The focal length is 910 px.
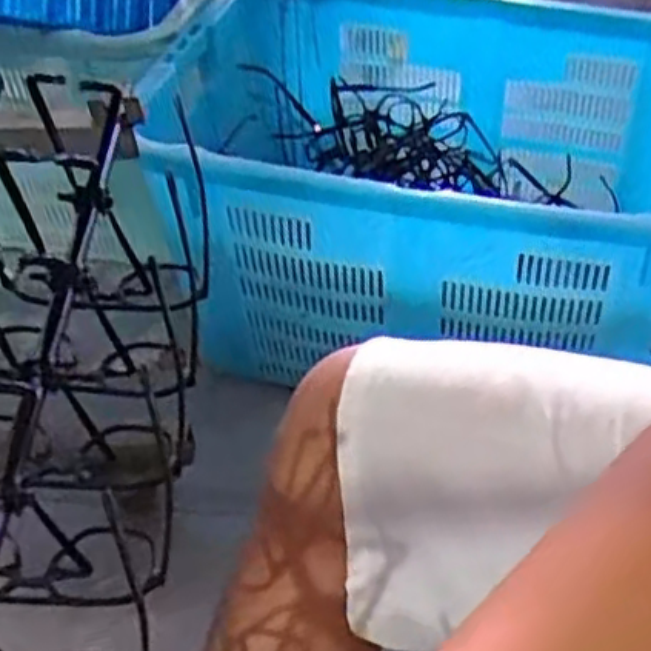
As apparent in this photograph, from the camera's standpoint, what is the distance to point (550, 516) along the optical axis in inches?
20.41

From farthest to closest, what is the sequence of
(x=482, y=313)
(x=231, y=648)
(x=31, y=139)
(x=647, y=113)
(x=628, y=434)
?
(x=647, y=113) → (x=482, y=313) → (x=31, y=139) → (x=231, y=648) → (x=628, y=434)

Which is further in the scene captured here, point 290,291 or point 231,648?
point 290,291

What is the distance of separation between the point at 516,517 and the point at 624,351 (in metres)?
0.461

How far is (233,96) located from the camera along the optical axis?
4.019 ft

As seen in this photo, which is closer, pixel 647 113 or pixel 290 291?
pixel 290 291

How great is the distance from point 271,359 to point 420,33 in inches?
18.50

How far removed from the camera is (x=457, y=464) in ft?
1.758

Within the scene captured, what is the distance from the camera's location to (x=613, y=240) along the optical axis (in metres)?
0.848

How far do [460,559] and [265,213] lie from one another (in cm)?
48.4

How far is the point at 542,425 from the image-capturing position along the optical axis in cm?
52.9

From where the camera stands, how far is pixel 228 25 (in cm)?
121.7

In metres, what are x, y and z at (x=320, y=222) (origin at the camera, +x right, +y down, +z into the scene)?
(-0.002, -0.099, 0.915)

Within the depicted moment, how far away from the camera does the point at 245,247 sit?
990 millimetres

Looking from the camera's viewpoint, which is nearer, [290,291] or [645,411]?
[645,411]

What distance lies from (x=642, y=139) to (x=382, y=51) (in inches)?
14.19

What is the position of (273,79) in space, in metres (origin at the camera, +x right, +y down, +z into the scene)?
(-0.064, -0.318, 1.264)

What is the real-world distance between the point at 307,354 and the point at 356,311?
11.2cm

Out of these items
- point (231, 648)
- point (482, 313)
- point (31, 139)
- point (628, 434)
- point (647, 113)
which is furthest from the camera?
point (647, 113)

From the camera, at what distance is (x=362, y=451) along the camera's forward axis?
0.562m

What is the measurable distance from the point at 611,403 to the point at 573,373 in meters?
0.033

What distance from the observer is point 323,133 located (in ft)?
4.208

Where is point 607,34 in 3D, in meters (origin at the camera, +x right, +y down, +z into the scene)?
(0.355, -0.363, 1.157)
